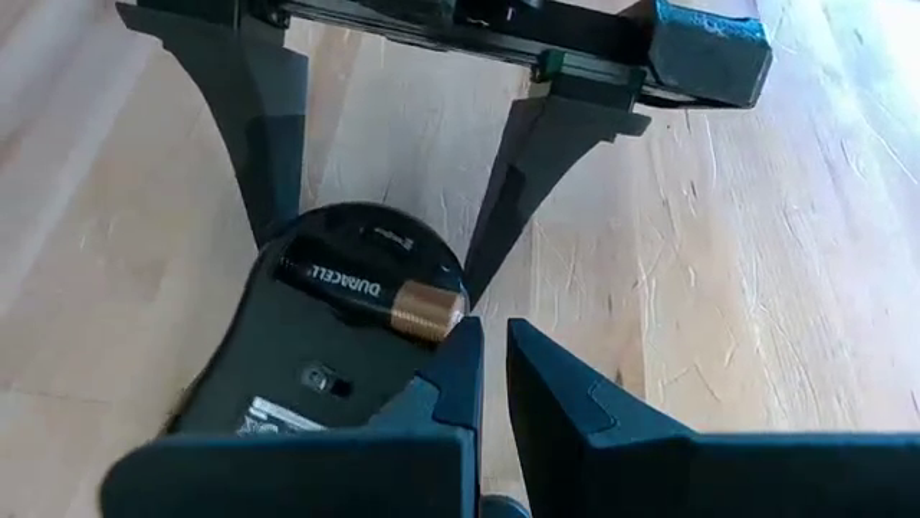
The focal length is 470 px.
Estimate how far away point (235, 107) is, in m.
0.13
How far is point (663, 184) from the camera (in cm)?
20.8
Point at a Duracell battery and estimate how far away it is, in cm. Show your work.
Pixel: (404, 304)
Opposite edges: (360, 317), (379, 268)
Size in pixels = √((379 − 360)² + (317 − 268)²) = 53 px
Real size ≈ 1.5 cm
Depth = focal length × real size / size in pixels = 470 × 1.5 / 53 = 13.3 cm
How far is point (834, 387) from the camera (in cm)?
17.5
